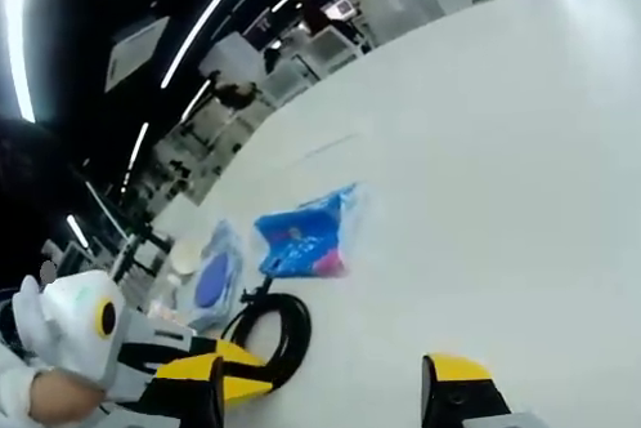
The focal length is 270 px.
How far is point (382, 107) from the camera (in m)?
0.399
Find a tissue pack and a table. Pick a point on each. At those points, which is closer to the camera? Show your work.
Tissue pack: pixel (308, 233), depth ≈ 29.3 cm
Table: pixel (533, 166), depth ≈ 15.6 cm
Depths: 15.6 < 29.3
Closer: table
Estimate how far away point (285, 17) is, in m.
2.738
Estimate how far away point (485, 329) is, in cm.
12.7
